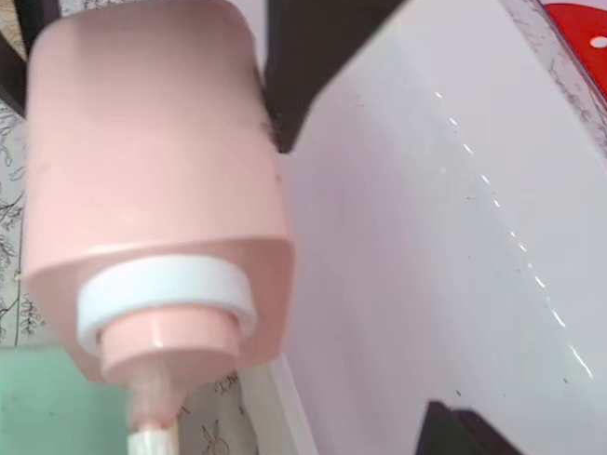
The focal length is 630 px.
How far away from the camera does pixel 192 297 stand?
0.356ft

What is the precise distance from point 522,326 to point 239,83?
1.098ft

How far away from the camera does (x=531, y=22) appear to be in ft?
1.97

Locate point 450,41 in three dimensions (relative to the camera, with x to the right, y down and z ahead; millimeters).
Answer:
(101, -126, 468)

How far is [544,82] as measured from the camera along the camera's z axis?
42.7 cm

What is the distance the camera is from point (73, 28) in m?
0.13

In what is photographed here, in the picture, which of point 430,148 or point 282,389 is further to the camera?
point 430,148

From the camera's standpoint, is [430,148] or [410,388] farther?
[430,148]

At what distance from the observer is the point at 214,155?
4.66 inches

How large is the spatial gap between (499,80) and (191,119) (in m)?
0.36

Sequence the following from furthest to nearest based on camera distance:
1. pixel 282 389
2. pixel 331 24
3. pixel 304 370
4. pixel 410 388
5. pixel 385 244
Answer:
1. pixel 385 244
2. pixel 410 388
3. pixel 304 370
4. pixel 282 389
5. pixel 331 24

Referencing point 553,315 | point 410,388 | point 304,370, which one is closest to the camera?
point 304,370

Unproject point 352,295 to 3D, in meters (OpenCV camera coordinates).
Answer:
(0.023, 0.032, 0.378)

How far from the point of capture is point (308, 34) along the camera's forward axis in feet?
0.35

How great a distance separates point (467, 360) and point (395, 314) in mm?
45

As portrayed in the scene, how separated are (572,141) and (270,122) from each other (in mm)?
331

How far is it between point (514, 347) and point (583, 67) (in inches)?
12.78

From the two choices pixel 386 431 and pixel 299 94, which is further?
pixel 386 431

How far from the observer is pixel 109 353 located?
11.1 centimetres

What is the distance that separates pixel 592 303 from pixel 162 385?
35.2cm

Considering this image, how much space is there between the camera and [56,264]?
0.11 meters

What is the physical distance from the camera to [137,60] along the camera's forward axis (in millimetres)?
125

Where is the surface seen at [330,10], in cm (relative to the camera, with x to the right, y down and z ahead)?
(0.4, -3.3, 10.1)
